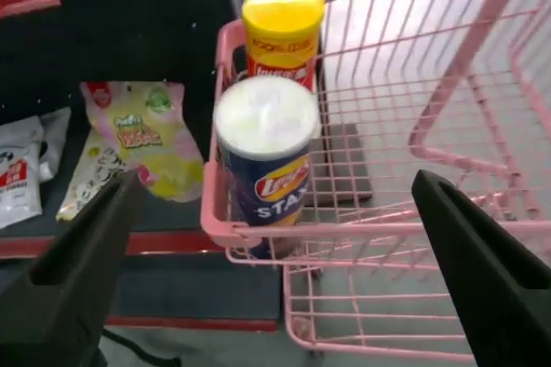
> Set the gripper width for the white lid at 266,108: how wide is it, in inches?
2.6 in
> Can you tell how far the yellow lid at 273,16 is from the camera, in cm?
29.7 cm
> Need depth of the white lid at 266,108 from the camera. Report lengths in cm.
23.4 cm
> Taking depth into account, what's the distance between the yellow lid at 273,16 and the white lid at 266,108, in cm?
11.3 cm
